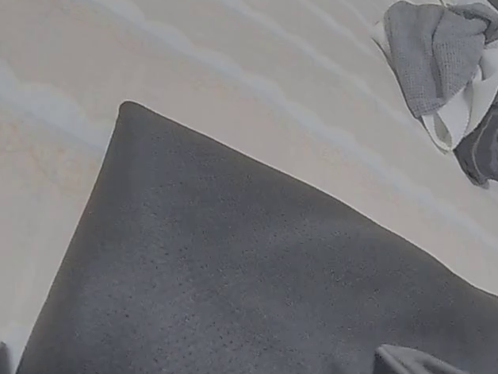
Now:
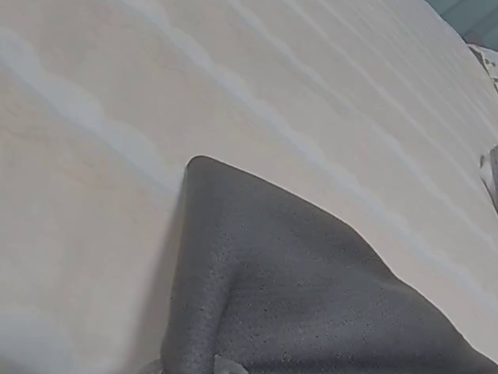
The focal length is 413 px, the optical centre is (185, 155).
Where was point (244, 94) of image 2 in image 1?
out of view
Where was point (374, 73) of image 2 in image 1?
out of view
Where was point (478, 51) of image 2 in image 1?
out of view
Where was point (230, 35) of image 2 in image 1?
out of view
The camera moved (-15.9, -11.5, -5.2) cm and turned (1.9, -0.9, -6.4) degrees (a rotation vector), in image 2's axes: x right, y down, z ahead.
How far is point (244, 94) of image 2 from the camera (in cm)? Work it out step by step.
Match in image 1: out of view, so can't triangulate
Depth by eye ~ 20.9 cm
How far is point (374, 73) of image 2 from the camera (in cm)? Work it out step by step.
Match in image 1: out of view, so can't triangulate
Depth by eye ~ 36.3 cm
